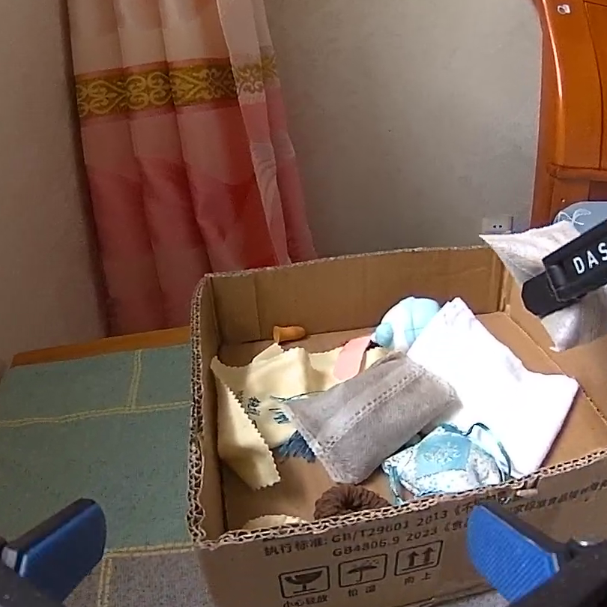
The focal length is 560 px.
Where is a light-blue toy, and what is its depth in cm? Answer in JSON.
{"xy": [410, 320], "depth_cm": 36.2}
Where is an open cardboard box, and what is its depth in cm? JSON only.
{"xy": [451, 545], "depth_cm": 21.7}
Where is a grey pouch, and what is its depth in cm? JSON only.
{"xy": [369, 417], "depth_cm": 29.9}
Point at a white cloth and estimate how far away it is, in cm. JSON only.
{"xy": [496, 380], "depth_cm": 33.3}
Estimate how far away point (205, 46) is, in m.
0.68
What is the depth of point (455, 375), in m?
0.33
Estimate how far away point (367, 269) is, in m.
0.41
